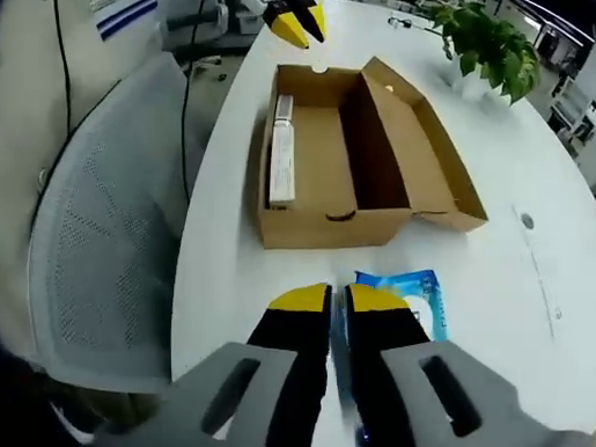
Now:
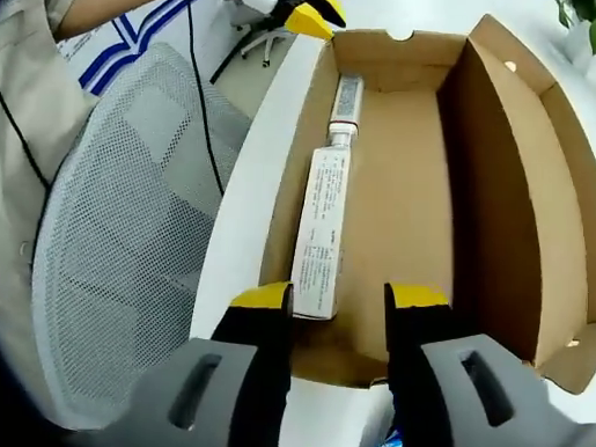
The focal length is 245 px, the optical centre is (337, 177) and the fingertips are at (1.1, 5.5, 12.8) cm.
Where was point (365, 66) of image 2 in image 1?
[293, 88]
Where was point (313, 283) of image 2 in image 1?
[281, 184]
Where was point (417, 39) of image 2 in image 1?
[329, 73]
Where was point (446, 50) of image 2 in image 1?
[346, 79]
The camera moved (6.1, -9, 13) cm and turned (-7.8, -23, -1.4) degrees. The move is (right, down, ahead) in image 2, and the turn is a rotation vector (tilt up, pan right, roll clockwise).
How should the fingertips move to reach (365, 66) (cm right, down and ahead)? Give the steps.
Match in image 1: (293, 88)
Lens distortion: too large to triangulate
Estimated depth ≈ 26.0 cm
Right of the camera ≈ 3.1 cm
Down from the camera ≈ -12.8 cm
Offset = (right, down, depth) - fingertips = (3.1, -12.8, 26.0) - (1.1, 5.5, 12.8) = (2.0, -18.3, 13.2) cm
Would closing now pinch that exact spot? no
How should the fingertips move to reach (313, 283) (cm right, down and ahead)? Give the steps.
Match in image 1: (281, 184)
Lens distortion: small
With the camera's turn undone = (281, 184) rotated by (7.8, 23, 1.4) degrees = (381, 150)
Disparity in y = 150 - 283 = -133 px
Pixels from centre = 150 - 177 = -27 px
Depth = (focal length * move down - pixels from centre * move ahead) / disparity = (245 * (-9) - (-27) * 13) / (-133) = (-2205 - (-351)) / (-133) = -1854 / (-133) = 13.9 cm
Right of the camera ≈ -1.5 cm
Down from the camera ≈ 6.4 cm
Offset = (right, down, depth) - fingertips = (-1.5, 6.4, 13.9) - (1.1, 5.5, 12.8) = (-2.6, 0.9, 1.1) cm
Would closing now pinch that exact spot? maybe
